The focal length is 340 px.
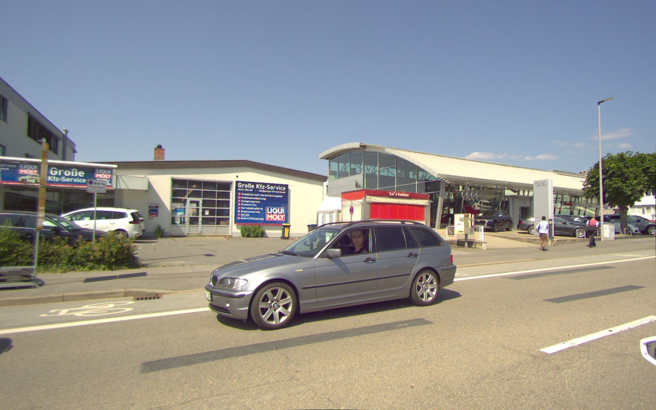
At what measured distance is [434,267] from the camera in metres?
6.21

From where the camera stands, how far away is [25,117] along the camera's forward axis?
95.0 feet

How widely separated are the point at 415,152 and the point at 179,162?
2200 centimetres

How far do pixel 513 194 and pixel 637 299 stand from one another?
90.3ft

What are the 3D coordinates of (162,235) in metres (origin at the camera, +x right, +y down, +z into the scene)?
(-10.93, 1.74, 21.86)

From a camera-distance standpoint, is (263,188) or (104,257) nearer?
(104,257)

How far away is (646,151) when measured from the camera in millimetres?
25493

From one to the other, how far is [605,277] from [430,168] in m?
20.0

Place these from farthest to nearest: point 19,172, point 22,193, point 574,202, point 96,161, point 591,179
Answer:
point 574,202 → point 591,179 → point 22,193 → point 96,161 → point 19,172

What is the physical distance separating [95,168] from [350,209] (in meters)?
14.1

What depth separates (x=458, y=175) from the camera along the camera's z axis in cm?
2844

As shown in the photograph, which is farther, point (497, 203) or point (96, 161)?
point (497, 203)

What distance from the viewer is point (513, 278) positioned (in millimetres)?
8493

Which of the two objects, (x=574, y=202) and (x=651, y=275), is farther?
(x=574, y=202)

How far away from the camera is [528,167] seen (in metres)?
43.8

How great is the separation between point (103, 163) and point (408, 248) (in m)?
21.5

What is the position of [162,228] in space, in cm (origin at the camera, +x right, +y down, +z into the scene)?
(-1094, 128, 2189)

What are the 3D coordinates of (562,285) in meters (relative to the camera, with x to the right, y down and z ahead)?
(5.13, 1.65, 7.42)

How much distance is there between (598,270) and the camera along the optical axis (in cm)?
960

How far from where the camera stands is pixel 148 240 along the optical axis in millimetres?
18385

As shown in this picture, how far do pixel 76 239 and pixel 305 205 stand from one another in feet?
59.8

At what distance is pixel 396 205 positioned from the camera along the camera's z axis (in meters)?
17.7

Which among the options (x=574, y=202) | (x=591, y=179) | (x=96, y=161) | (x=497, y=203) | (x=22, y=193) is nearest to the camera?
(x=96, y=161)
